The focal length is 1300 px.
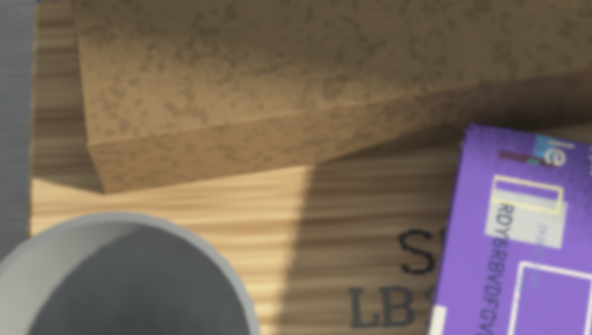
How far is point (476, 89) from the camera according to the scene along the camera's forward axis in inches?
17.45

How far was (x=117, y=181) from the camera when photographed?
46.9 cm

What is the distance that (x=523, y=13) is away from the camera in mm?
450

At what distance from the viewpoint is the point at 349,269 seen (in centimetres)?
46.9

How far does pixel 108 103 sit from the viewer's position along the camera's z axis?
1.444ft
